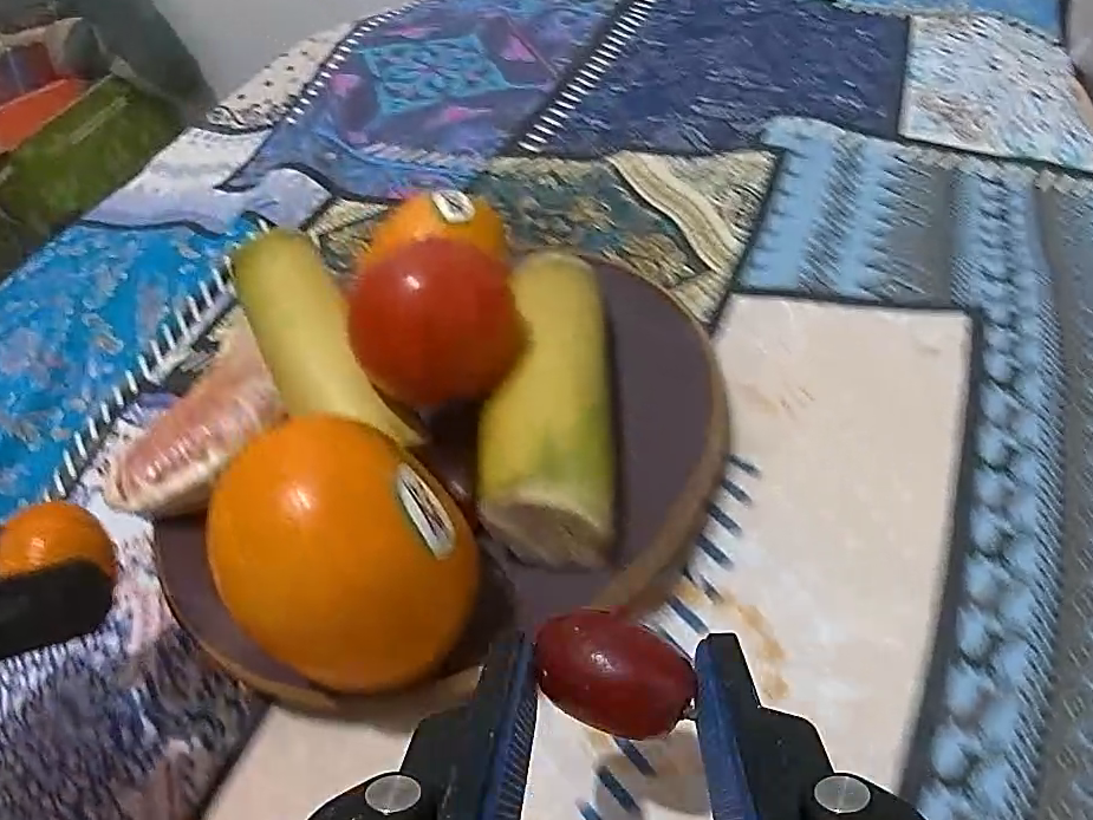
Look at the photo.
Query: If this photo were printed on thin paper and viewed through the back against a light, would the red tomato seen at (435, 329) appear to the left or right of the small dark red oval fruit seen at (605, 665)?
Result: right
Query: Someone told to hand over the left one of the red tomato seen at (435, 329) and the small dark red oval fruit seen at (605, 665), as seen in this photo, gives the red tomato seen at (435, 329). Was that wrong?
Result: no
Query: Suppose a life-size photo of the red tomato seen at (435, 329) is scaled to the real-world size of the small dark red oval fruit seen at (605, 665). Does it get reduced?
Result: yes
